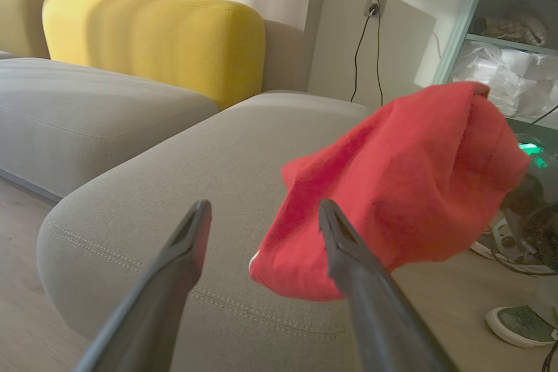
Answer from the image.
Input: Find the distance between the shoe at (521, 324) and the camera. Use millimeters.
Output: 666 mm
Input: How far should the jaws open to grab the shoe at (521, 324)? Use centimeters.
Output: 10.0 cm
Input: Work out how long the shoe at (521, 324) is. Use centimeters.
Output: 14.9 cm
